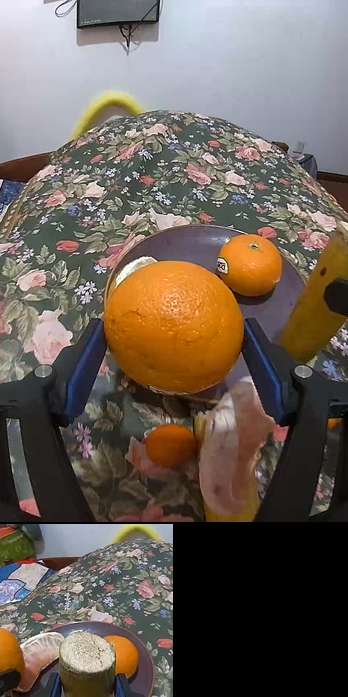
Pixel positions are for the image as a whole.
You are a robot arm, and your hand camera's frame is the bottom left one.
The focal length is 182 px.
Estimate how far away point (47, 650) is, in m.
0.261
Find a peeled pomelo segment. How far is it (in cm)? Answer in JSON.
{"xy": [42, 650], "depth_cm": 25.7}
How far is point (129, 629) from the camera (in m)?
0.315
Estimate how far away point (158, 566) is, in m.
0.444
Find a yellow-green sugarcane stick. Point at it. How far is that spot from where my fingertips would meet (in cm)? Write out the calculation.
Where the fingertips would meet: at (87, 684), depth ≈ 12.9 cm
Yellow-green sugarcane stick: at (88, 684), depth ≈ 9.9 cm
Forward = object depth - fingertip depth = 9.9 - 12.9 = -3.0 cm
Right of the fingertips ≈ 0.0 cm
Down from the fingertips ≈ -0.9 cm
Straight-line distance = sqrt(forward^2 + right^2 + down^2) = sqrt((-3.0)^2 + 0.0^2 + (-0.9)^2) = 3.1 cm
